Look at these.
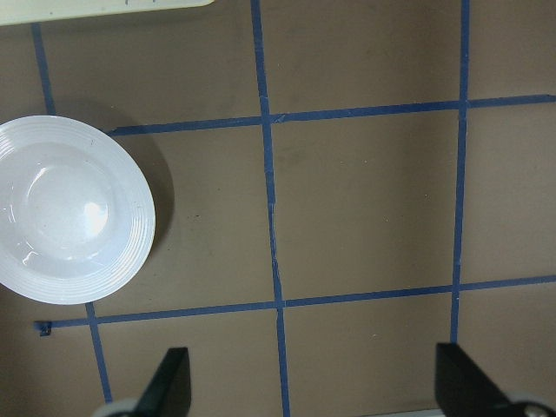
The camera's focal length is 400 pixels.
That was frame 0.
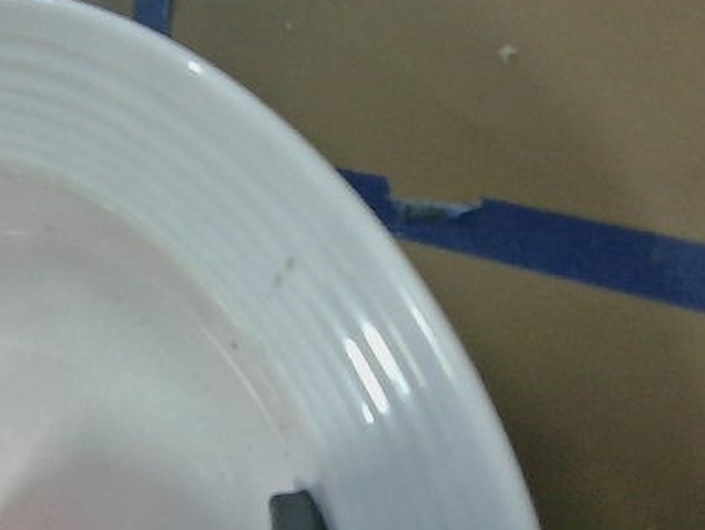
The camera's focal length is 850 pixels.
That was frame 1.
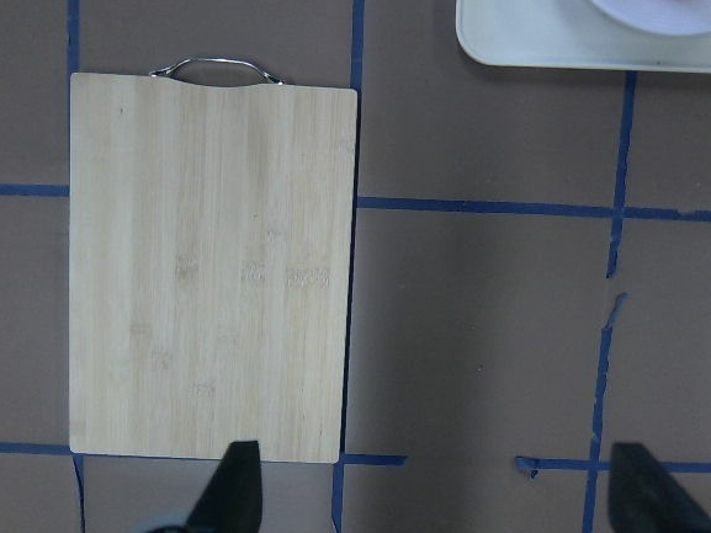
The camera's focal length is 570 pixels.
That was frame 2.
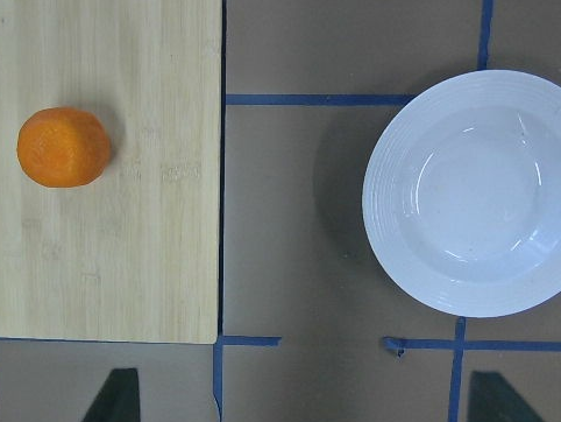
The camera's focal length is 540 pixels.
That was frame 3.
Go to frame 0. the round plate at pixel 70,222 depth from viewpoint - 48.7 centimetres
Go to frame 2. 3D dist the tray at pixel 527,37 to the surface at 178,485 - 50.7 centimetres
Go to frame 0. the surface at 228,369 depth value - 55.3 centimetres
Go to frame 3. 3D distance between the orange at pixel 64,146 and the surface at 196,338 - 22.5 centimetres
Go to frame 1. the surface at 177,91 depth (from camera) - 12.2 centimetres
